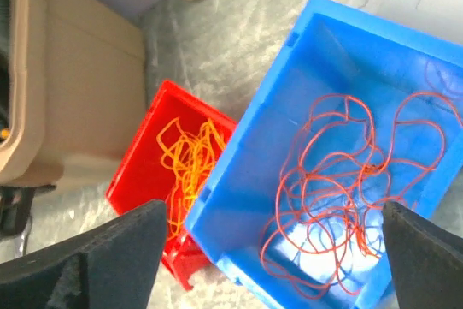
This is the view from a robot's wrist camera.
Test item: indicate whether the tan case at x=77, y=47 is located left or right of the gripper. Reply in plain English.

With respect to the fingers, the tan case at x=77, y=47 is located on the left.

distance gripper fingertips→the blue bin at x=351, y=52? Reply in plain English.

From the end effector fingertips to the blue bin at x=351, y=52 it is 20.9 cm.

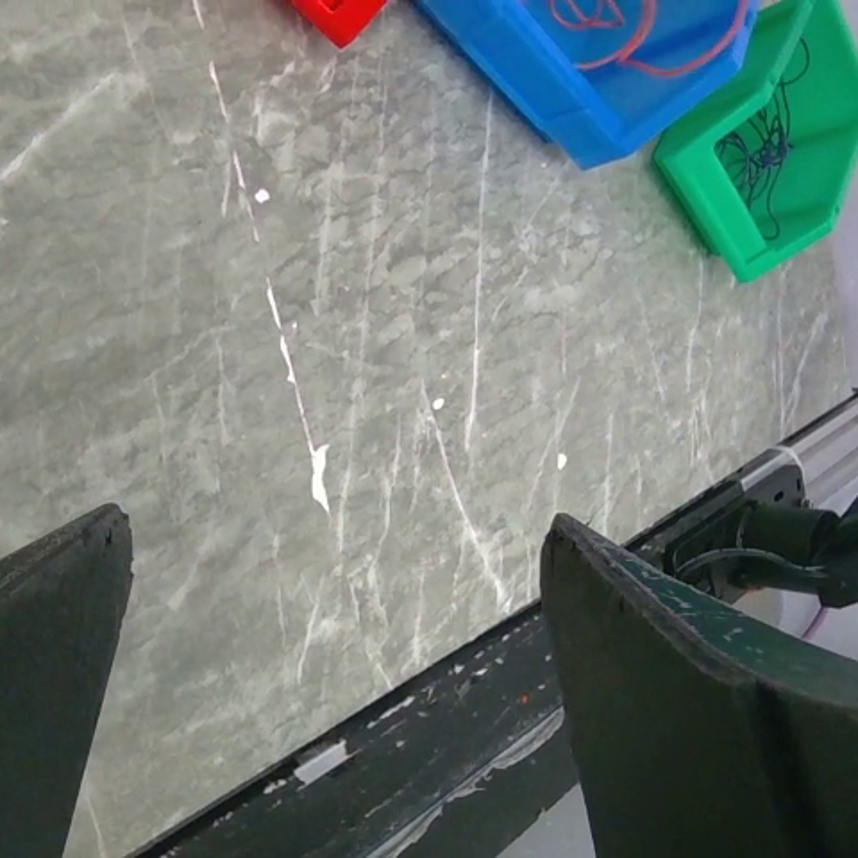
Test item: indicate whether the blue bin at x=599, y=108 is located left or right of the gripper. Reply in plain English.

With respect to the fingers, the blue bin at x=599, y=108 is located on the right.

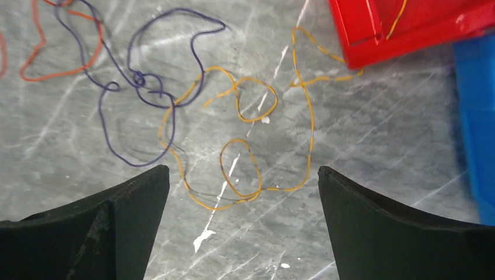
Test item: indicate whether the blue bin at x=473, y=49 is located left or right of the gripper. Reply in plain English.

With respect to the fingers, the blue bin at x=473, y=49 is located on the right.

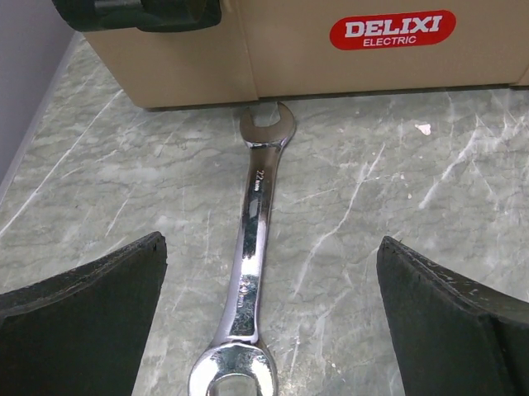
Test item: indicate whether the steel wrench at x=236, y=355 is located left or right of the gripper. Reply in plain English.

With respect to the fingers, the steel wrench at x=236, y=355 is located on the left.

